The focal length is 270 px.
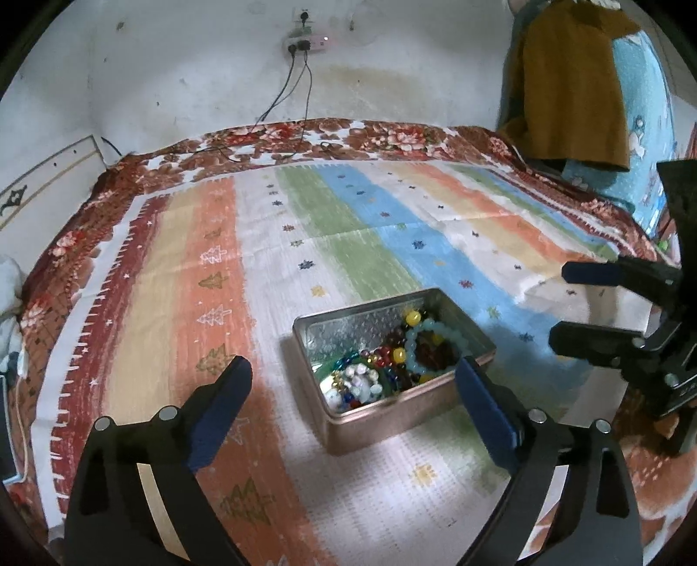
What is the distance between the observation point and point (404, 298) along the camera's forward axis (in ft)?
0.80

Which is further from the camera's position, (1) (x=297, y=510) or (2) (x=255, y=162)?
(2) (x=255, y=162)

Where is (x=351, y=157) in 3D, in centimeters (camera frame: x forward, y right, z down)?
(83.5, -0.4, -44.3)

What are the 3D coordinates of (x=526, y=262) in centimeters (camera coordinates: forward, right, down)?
(42.2, 32.3, -4.6)

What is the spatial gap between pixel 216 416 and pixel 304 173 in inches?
27.73

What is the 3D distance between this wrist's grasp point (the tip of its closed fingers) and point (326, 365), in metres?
0.12

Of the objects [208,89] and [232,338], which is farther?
[208,89]

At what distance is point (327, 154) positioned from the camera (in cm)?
85.2

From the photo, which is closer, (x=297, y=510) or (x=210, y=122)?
(x=297, y=510)

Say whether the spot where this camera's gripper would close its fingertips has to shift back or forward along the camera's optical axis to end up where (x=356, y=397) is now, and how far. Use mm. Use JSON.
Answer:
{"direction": "forward", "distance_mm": 91}

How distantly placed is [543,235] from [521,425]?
650 mm

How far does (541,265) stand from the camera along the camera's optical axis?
1.377 ft

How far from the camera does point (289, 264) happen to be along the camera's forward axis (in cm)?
37.1

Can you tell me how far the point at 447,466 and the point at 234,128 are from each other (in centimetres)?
123.8

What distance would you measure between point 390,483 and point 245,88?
4.141 ft

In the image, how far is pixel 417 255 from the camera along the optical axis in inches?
16.20

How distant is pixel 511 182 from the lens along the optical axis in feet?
2.90

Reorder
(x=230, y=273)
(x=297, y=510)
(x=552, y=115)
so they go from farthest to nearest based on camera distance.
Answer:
(x=552, y=115) → (x=230, y=273) → (x=297, y=510)

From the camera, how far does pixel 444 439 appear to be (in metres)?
0.19

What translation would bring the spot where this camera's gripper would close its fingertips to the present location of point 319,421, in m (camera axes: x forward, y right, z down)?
(0.047, -0.024, 0.063)

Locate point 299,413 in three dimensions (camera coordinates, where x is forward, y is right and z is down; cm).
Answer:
(20.6, -4.5, 10.7)

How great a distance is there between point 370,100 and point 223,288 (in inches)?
44.73

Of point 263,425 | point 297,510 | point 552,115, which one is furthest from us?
point 552,115

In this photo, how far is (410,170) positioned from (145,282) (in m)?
0.77

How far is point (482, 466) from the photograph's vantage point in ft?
0.55

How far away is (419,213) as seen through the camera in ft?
1.74

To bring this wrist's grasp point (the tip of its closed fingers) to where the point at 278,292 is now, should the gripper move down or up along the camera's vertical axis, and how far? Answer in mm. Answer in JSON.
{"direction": "up", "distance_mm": 29}
